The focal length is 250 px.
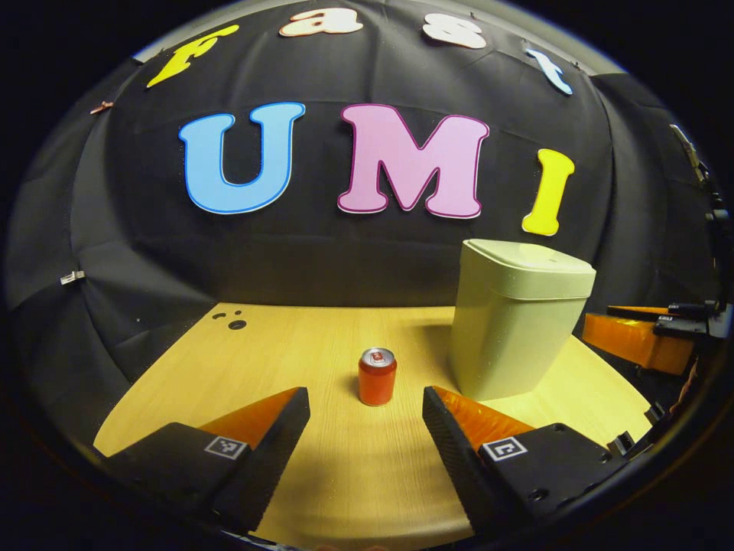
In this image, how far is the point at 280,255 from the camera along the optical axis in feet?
2.017

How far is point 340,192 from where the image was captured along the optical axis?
53.8 centimetres

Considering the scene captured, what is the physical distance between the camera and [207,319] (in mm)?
624

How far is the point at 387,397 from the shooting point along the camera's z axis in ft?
1.191

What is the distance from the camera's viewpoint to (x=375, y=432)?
1.003ft

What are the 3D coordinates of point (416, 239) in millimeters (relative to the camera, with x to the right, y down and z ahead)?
(125, -102, 604)

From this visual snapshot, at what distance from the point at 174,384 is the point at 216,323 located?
0.953 ft

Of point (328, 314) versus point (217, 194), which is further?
point (328, 314)

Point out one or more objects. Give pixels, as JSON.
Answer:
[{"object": "desktop", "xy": [345, 474]}]

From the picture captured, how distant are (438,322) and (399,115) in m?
0.620

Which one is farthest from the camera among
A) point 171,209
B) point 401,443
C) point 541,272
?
point 171,209

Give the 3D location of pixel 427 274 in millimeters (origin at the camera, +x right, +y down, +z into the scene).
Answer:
(168, -4, 663)

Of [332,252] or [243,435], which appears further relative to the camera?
[332,252]

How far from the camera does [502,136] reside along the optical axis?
0.455 meters

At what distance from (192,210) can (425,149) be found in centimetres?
61.9

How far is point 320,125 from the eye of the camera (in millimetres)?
456

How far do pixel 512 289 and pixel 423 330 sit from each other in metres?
0.391

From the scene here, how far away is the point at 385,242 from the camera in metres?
0.606
